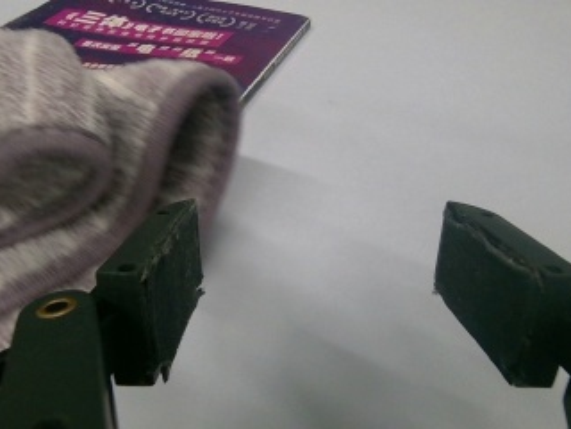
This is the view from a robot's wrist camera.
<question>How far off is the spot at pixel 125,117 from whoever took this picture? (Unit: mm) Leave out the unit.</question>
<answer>131</answer>
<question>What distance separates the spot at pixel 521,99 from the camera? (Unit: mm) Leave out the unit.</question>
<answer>217</answer>
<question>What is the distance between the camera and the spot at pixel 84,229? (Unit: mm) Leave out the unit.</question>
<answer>137</answer>
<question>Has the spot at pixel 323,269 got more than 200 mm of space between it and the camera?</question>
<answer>no</answer>
